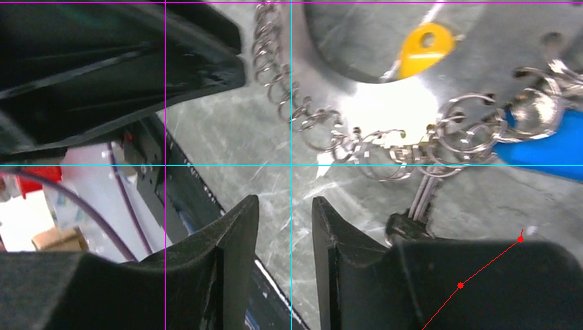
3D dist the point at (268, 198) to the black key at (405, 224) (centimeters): 10.2
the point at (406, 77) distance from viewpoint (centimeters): 12.8
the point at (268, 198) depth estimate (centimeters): 21.5
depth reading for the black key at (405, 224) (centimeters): 14.5
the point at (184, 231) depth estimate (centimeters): 31.1
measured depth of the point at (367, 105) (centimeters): 14.3
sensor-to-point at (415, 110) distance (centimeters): 12.6
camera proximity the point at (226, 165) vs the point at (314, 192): point at (314, 192)
